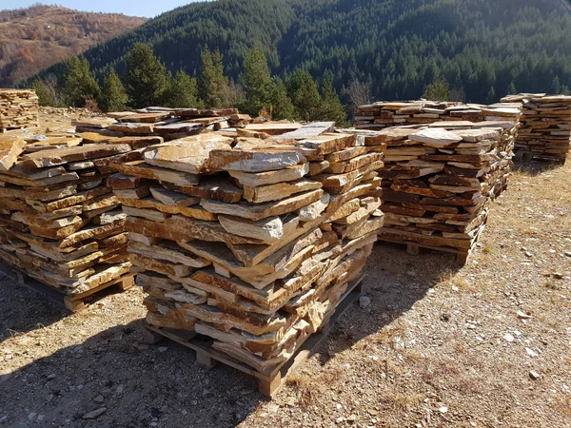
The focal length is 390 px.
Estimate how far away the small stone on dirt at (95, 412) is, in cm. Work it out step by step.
Endpoints: (82, 418), (106, 408)
True size ≈ 22.1 cm
Apparent size = √((106 - 82)² + (418 - 408)²) = 26 px
Depth = focal length · true size / apparent size = 390 · 22.1 / 26 = 331.5 cm
